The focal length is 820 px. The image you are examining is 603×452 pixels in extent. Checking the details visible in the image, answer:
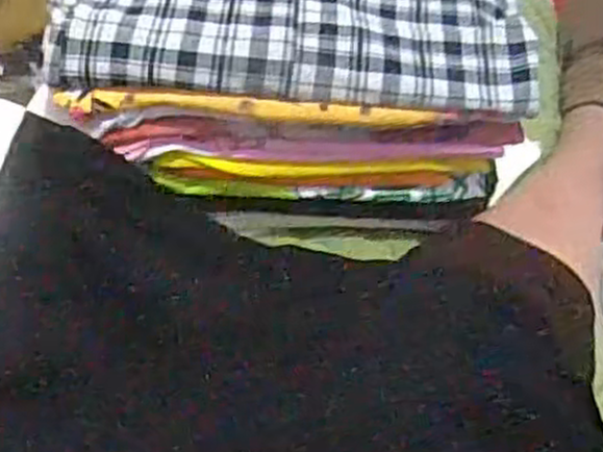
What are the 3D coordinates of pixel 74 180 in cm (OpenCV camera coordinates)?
(-14.2, -2.8, 50.1)

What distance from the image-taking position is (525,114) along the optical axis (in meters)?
0.499

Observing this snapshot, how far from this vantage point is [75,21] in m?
0.477

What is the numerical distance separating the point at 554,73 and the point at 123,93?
401 millimetres

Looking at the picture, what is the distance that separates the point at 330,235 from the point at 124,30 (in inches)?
7.49

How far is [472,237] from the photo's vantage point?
1.823ft

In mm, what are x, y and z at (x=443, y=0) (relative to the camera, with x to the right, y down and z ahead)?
(89, -143, 530)

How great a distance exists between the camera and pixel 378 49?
19.27 inches

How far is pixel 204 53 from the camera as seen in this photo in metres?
0.472

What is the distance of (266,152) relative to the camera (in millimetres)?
523

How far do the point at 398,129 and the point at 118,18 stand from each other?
0.597 ft

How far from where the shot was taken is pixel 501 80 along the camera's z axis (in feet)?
1.629

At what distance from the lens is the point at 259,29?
1.592 ft

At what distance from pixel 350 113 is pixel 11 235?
0.714ft

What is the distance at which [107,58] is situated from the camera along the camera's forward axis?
472mm

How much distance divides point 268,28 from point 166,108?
7.8 centimetres

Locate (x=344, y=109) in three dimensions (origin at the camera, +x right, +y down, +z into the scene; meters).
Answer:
(0.024, -0.069, 0.491)

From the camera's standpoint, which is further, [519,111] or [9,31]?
[9,31]

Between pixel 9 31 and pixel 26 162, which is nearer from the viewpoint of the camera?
pixel 26 162

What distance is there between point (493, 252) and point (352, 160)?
0.363 ft
